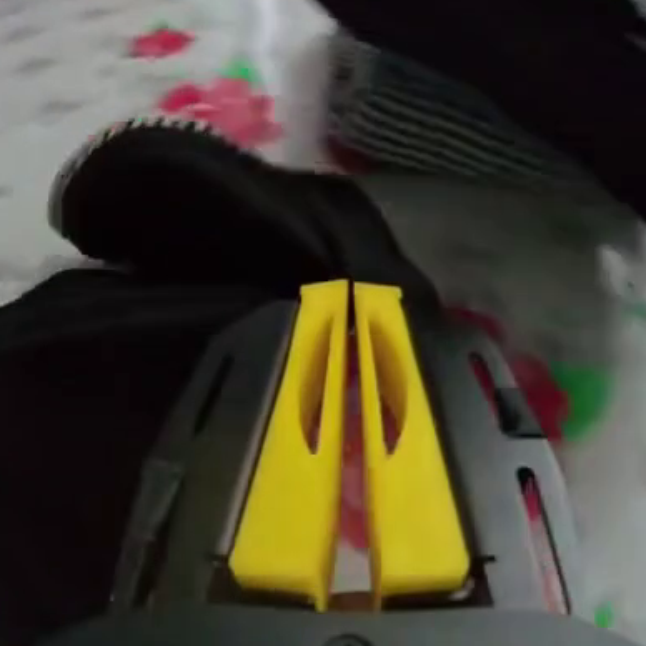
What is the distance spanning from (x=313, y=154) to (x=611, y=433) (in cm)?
37.7

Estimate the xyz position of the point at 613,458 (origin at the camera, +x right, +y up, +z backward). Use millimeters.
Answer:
(230, -110, -321)

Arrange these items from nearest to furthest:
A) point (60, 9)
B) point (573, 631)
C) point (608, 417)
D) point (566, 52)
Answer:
point (573, 631), point (566, 52), point (608, 417), point (60, 9)

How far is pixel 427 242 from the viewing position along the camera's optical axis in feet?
1.340

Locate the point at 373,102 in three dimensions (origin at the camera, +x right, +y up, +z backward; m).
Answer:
(0.044, 0.192, -0.378)

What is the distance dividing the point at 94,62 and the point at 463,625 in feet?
2.255

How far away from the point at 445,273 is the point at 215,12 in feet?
1.702

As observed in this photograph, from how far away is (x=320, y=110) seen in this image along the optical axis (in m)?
0.481

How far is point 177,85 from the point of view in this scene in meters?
0.496

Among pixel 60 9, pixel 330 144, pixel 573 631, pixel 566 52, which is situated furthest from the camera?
pixel 60 9

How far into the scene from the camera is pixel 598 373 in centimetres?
35.4

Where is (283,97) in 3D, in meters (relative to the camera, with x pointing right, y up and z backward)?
(-0.045, 0.255, -0.490)

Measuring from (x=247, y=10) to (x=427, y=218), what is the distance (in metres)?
0.440

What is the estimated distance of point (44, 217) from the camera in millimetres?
407

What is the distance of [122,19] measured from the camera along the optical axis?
571mm

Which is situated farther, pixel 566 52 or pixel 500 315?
pixel 500 315

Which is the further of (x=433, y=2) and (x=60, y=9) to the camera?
(x=60, y=9)

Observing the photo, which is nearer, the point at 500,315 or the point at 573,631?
the point at 573,631

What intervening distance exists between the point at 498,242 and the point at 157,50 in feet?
1.614

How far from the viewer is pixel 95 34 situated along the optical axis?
1.813 feet

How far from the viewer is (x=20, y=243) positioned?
39.1 cm

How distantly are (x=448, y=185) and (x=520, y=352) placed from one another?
0.181 m

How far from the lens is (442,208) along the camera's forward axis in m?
0.425
